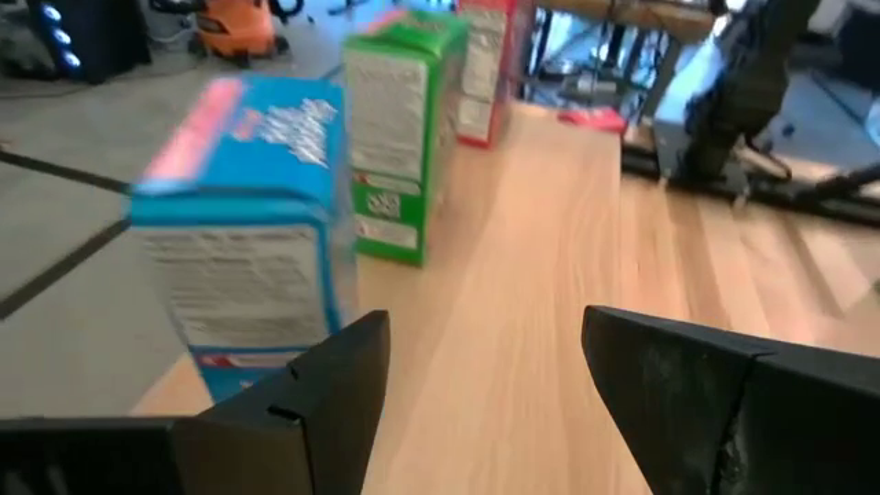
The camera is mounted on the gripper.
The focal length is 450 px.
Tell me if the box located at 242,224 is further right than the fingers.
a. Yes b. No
b.
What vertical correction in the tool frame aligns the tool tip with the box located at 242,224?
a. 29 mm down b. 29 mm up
b.
